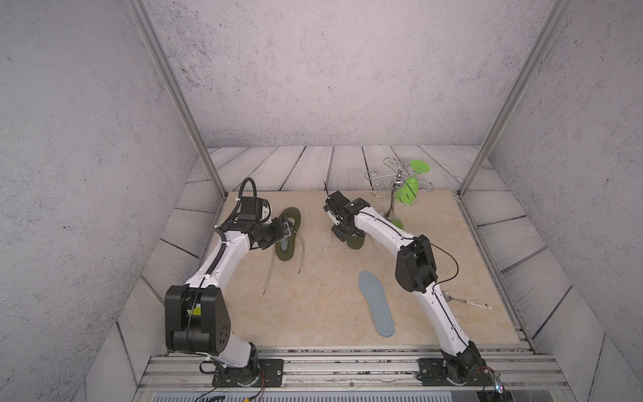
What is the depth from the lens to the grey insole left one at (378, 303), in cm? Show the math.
Actual size: about 23.8 cm
Edges: (365, 270), (390, 336)
Size in the image = sqrt((390 - 365)^2 + (336 - 270)^2) = 71 px
Focal length: about 250 px
Depth = focal length * actual size / size in the image = 250 * 23.8 / 71 = 83.8 cm
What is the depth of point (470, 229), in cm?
111.9
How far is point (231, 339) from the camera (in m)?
0.552
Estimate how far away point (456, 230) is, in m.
1.090
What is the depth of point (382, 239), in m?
0.686
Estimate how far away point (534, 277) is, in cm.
84.9
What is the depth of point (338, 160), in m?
1.137
